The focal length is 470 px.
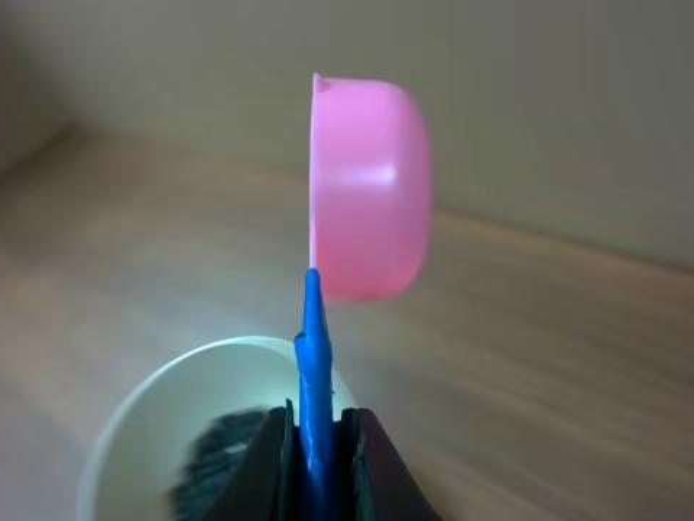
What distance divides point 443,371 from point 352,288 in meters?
0.275

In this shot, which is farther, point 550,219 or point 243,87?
point 243,87

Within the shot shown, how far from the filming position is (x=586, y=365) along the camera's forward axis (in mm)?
370

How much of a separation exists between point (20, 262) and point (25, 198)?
0.163m

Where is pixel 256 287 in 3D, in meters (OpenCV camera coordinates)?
(-0.096, 0.028, 0.493)

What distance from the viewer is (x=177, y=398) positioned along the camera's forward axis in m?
0.332

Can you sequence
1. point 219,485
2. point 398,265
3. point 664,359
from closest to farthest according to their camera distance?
point 398,265 → point 219,485 → point 664,359

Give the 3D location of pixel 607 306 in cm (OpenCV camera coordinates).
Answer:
(21.7, 3.8, 39.9)

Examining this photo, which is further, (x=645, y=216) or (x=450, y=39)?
(x=645, y=216)

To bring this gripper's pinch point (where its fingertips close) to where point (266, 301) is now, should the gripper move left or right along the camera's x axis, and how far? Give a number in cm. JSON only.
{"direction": "left", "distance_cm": 7.8}

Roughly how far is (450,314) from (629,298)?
0.146m

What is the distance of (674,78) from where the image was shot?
0.310 metres

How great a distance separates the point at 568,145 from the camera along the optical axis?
0.383 m

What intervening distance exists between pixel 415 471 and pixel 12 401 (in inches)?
16.19

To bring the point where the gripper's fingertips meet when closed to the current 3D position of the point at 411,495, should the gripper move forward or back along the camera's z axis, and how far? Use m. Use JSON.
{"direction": "back", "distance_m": 0.033}

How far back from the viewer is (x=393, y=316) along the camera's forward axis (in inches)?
17.13

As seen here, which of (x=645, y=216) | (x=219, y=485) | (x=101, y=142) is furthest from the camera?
(x=101, y=142)

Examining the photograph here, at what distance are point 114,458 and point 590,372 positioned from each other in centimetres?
34.7

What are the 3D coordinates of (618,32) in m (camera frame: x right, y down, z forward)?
(0.174, -0.147, 0.307)

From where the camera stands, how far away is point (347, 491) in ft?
0.253

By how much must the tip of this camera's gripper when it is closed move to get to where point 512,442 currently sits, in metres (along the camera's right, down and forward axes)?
(0.124, 0.097, 0.250)

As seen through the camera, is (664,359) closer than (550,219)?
Yes

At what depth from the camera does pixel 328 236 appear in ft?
0.438

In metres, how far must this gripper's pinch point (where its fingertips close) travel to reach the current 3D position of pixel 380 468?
0.029

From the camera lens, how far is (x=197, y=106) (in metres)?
0.621

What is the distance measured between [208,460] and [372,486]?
12.18 inches

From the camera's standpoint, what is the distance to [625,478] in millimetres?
316
